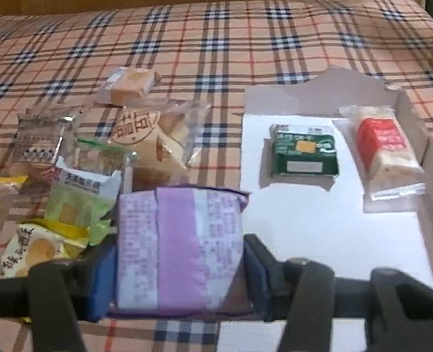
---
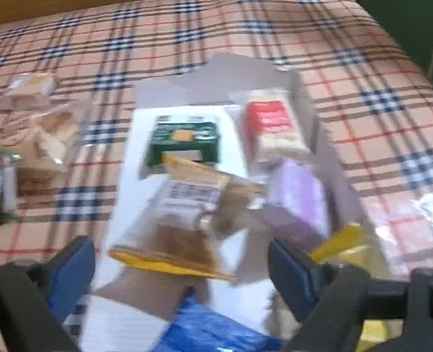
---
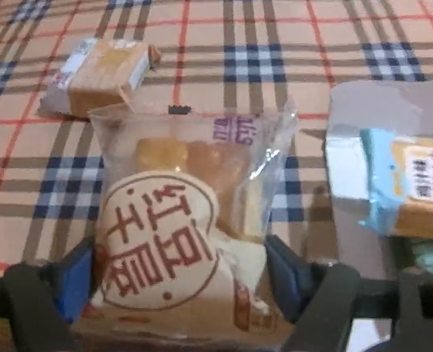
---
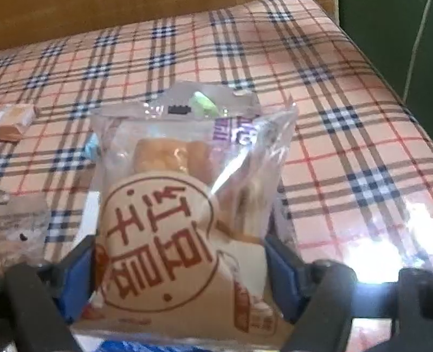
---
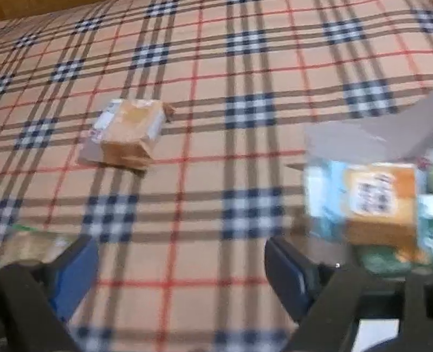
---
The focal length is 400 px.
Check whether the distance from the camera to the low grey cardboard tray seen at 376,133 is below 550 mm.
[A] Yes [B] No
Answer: [A] Yes
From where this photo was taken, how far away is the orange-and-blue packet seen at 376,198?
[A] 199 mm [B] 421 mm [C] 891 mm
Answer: [A] 199 mm
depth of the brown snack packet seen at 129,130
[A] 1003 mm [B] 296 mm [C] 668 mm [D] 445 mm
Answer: [B] 296 mm
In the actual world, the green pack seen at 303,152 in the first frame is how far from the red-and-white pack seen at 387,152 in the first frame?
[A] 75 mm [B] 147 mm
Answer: [A] 75 mm
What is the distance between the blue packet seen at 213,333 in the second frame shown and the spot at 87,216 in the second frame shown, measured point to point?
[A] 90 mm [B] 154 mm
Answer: [B] 154 mm
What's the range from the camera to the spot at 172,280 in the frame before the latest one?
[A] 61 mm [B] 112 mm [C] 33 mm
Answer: [B] 112 mm
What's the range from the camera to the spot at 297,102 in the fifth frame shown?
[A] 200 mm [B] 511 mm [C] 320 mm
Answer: [C] 320 mm
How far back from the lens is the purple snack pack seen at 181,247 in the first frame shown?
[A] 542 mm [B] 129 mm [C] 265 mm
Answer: [B] 129 mm
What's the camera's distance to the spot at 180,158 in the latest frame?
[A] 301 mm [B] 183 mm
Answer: [A] 301 mm
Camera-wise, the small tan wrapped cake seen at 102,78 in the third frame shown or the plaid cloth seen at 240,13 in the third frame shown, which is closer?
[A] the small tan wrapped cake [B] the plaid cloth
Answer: [A] the small tan wrapped cake
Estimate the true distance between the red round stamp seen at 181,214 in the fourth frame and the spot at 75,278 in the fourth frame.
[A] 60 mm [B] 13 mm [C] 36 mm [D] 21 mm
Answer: [C] 36 mm
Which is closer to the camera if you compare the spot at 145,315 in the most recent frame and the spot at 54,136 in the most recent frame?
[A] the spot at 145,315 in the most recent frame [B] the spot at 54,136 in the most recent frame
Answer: [A] the spot at 145,315 in the most recent frame
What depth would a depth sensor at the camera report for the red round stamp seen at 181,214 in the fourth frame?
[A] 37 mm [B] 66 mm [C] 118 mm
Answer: [C] 118 mm
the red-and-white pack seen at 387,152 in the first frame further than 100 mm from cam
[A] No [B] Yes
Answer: [B] Yes
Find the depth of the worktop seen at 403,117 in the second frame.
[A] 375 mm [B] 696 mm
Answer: [A] 375 mm
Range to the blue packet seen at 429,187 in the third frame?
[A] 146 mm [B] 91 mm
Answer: [A] 146 mm
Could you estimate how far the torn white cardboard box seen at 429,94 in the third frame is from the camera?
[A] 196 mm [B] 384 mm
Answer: [A] 196 mm
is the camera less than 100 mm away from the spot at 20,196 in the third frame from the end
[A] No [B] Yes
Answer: [A] No
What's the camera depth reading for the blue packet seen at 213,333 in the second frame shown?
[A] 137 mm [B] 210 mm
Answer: [B] 210 mm
